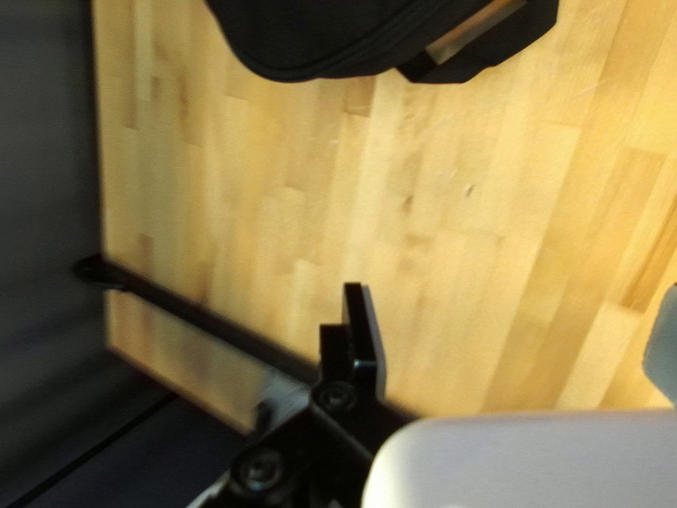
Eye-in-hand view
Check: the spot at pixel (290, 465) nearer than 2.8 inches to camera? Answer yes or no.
no
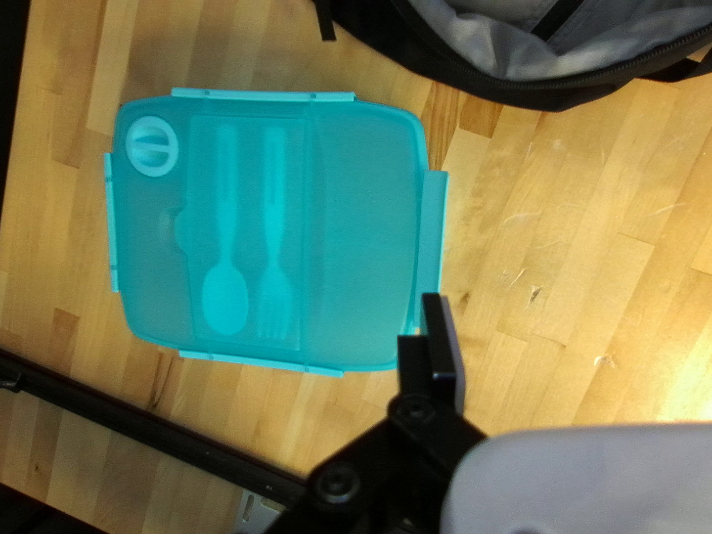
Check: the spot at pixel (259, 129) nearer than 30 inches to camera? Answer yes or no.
yes
